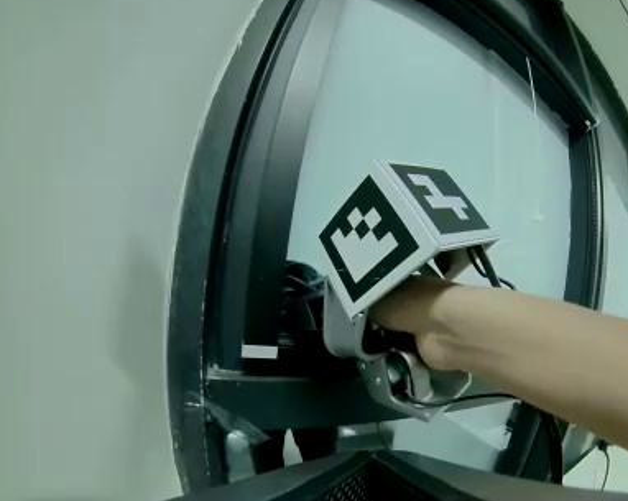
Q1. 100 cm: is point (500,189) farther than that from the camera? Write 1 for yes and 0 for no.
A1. 0

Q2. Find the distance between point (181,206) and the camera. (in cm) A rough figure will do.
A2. Roughly 22 cm from the viewpoint.

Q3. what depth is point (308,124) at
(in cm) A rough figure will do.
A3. That's 26 cm.

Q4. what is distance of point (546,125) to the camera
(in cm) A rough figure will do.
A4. It's 53 cm away.

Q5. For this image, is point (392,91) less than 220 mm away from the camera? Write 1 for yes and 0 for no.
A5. 0

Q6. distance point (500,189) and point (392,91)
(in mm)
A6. About 294 mm.

